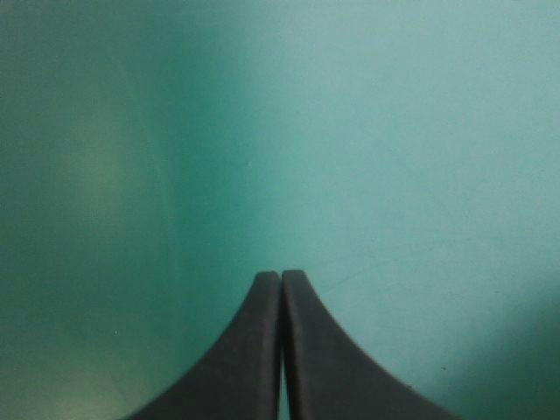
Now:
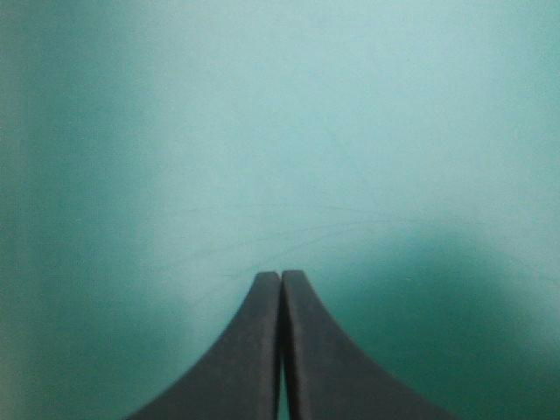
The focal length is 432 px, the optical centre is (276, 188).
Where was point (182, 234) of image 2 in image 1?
[282, 252]
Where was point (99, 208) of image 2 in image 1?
[221, 233]
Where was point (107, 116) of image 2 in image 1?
[226, 165]
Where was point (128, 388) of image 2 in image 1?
hidden
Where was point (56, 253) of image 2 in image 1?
[192, 267]
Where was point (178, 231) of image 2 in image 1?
[279, 250]
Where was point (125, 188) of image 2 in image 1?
[239, 218]
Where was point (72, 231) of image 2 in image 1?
[202, 251]
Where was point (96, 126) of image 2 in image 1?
[218, 173]
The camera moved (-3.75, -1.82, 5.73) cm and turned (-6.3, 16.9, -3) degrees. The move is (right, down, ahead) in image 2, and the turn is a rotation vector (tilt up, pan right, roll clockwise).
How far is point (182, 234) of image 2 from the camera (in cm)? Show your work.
In image 1: (282, 252)
Lens distortion: small
Without the rotation = (282, 252) rotated by (6.3, -16.9, 3) degrees = (150, 202)
Shift in x = 150 - 182 = -32 px
Pixels from centre = 150 - 276 = -126 px
Depth = (focal length × move right - pixels from centre × move ahead) / shift = (432 × (-3.75) - (-126) × 5.73) / (-32) = (-1620 - (-721.98)) / (-32) = -898.02 / (-32) = 28.1 cm
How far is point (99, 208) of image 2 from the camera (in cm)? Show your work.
In image 1: (221, 233)
Lens distortion: small
Without the rotation = (221, 233) rotated by (6.3, -16.9, 3) degrees = (82, 180)
Shift in y = 180 - 208 = -28 px
Pixels from centre = 180 - 188 = -8 px
Depth = (focal length × move down - pixels from centre × move ahead) / shift = (432 × (-1.82) - (-8) × 5.73) / (-28) = (-786.24 - (-45.84)) / (-28) = -740.4 / (-28) = 26.4 cm
